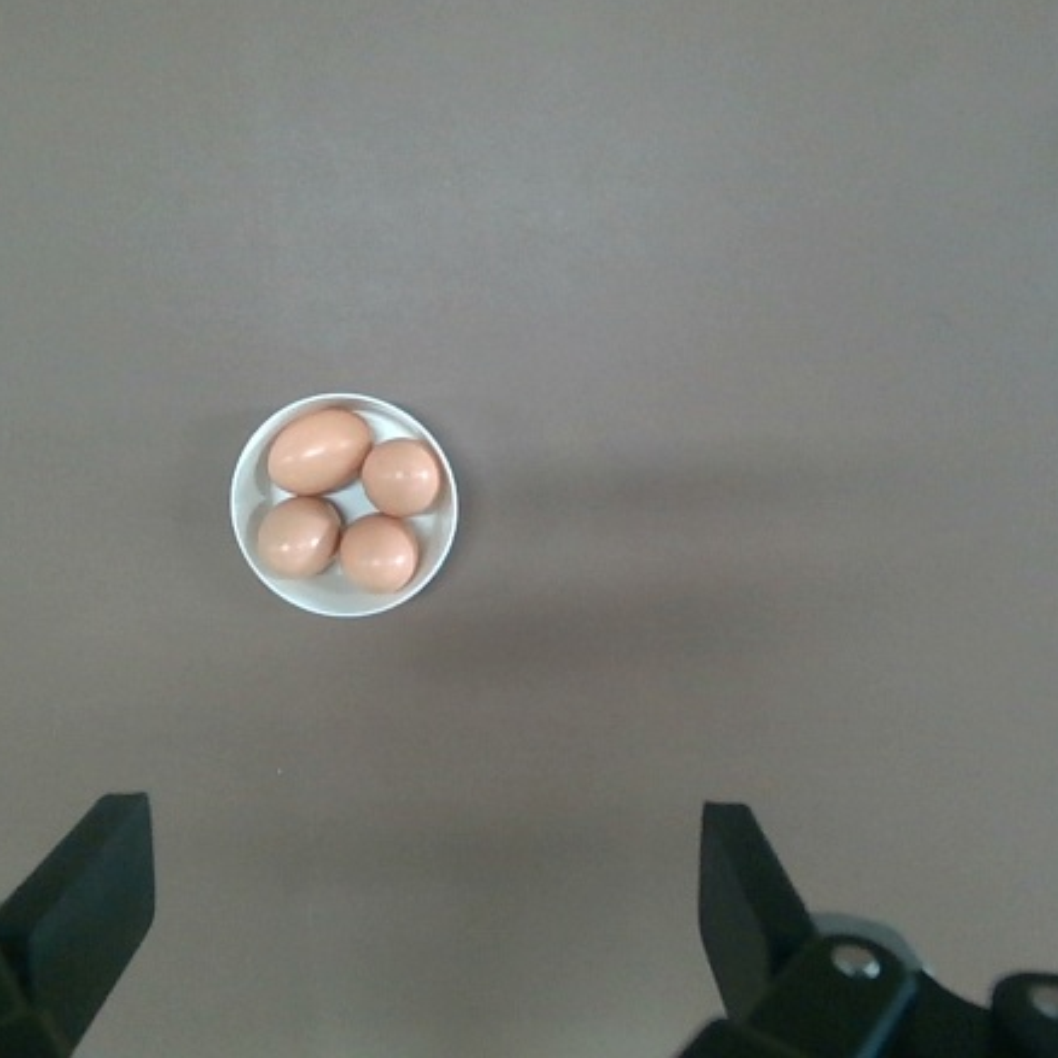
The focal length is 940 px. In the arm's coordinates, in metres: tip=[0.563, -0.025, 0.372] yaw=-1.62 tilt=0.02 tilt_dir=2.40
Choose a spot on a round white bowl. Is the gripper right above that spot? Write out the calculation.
Round white bowl: at (443, 515)
Where the gripper would land: (479, 500)
Error right in the picture ≈ -0.019 m
Error up in the picture ≈ -0.002 m
Picture right, in the arm's axes = (cos(yaw), sin(yaw)) = (cos(-1.62), sin(-1.62)) = (-0.049, -0.999)
Picture up, in the arm's axes = (-sin(yaw), cos(yaw)) = (0.999, -0.049)
Move = error right × picture right + error up × picture up = -0.019 × (-0.049, -0.999) + (-0.002) × (0.999, -0.049) = (-0.001, 0.019) m
New position = tip + move = (0.563, -0.025) + (-0.001, 0.019) = (0.562, -0.006) m
Distance to move = √((-0.001)² + 0.019²) = 0.019 m
Lined up (within 0.02 m)? 0.019 < 0.02, so yes
